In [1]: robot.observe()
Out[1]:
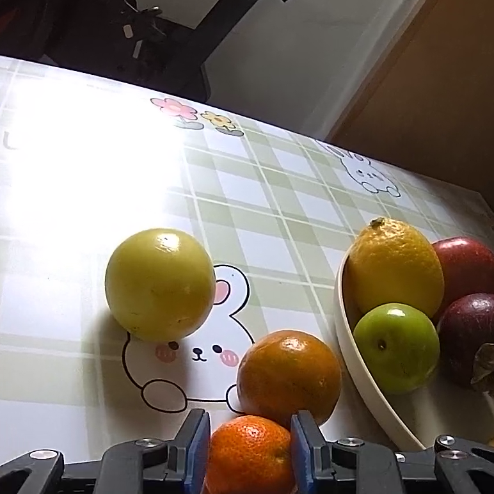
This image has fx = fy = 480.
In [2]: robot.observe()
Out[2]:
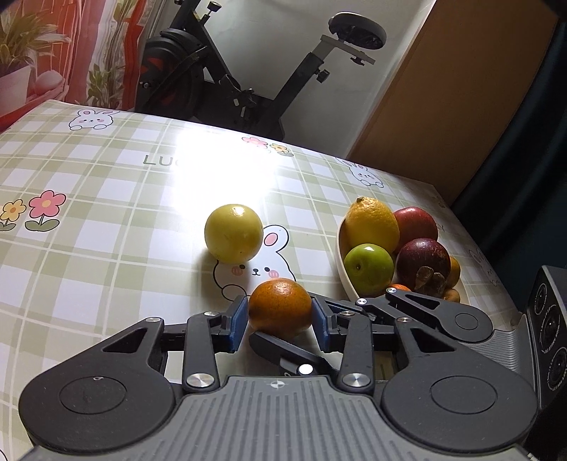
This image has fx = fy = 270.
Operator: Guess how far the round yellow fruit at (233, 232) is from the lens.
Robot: 18.4 cm.
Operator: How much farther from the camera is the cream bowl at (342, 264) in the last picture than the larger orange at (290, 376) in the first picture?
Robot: 4.0 cm.
